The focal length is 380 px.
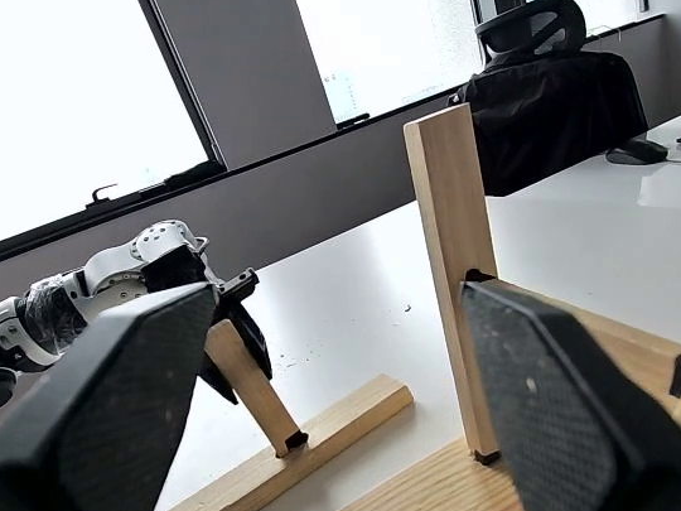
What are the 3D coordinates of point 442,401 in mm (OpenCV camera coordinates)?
(89, 128, 328)

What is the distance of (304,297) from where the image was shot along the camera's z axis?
2.115 feet

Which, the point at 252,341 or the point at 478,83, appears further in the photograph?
the point at 478,83

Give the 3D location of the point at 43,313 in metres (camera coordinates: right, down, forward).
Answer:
(-0.260, 0.051, 0.340)

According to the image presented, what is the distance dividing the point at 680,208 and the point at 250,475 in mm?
599

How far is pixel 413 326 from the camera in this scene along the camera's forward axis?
1.486ft

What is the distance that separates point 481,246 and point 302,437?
210 mm

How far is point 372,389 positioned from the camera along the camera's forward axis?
1.130 feet

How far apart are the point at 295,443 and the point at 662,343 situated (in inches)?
10.28

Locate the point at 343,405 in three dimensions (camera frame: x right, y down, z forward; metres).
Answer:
(0.003, 0.135, 0.338)

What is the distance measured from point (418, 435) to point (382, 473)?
42 mm

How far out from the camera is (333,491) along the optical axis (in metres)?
0.282

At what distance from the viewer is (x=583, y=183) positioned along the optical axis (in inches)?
27.47

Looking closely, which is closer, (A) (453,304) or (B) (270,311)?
(A) (453,304)

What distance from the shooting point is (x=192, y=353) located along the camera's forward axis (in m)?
0.087

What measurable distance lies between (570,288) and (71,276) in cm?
50.3

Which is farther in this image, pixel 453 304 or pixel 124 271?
pixel 124 271

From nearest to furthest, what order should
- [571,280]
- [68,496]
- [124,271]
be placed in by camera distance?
[68,496] < [124,271] < [571,280]

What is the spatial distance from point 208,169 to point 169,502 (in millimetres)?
1268

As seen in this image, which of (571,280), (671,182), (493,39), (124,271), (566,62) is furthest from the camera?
(493,39)

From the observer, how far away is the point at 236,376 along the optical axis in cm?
27.5

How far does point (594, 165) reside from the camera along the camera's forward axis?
767 millimetres

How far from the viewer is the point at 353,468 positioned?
29.5 centimetres
